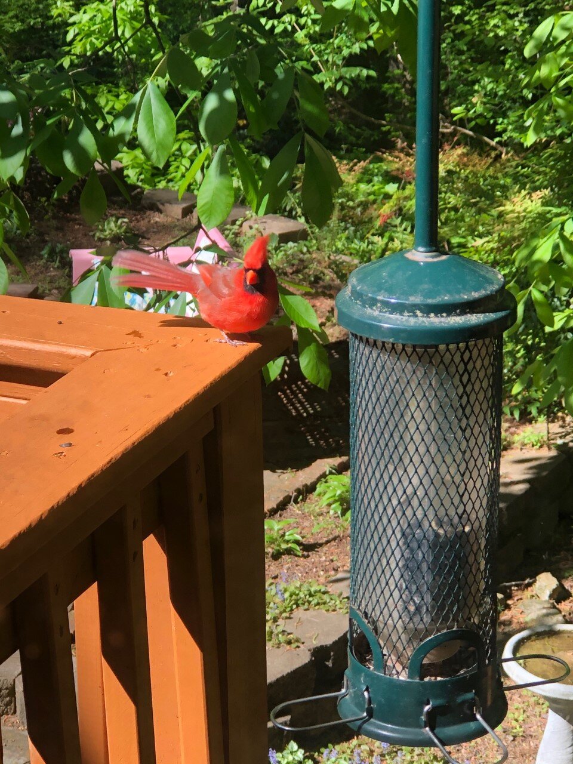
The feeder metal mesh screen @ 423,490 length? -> 1.1 feet.
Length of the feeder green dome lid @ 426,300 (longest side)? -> 0.5 feet.
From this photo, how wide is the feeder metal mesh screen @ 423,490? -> 0.5 feet.
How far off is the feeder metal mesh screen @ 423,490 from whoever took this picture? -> 4.5 feet.
